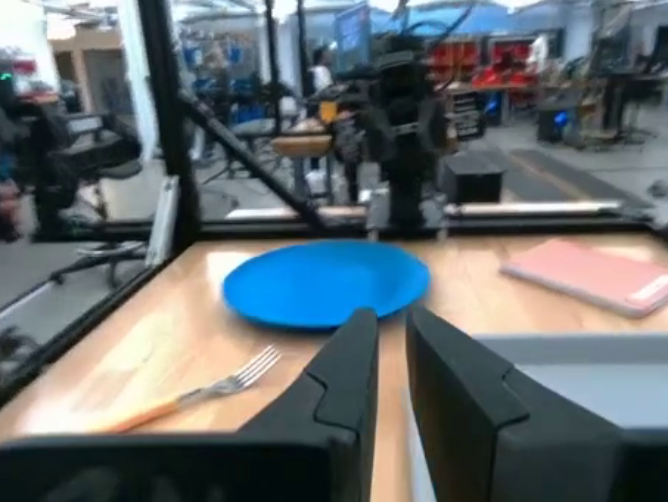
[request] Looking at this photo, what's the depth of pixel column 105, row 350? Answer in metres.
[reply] Relative to the camera, pixel column 105, row 350 sits at a depth of 0.493 meters.
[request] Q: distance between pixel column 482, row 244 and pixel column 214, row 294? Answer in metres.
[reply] The estimated distance from pixel column 214, row 294 to pixel column 482, row 244 is 0.393 meters.
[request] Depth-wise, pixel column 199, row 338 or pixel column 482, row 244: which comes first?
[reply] Between pixel column 199, row 338 and pixel column 482, row 244, the one that comes first in depth is pixel column 199, row 338.
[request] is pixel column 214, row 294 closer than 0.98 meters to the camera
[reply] yes
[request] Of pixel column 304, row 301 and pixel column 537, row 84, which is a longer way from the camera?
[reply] Checking pixel column 304, row 301 against pixel column 537, row 84, the farther from the camera turns out to be pixel column 537, row 84.
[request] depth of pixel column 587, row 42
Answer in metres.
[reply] The distance from the camera to pixel column 587, row 42 is 4.805 meters.
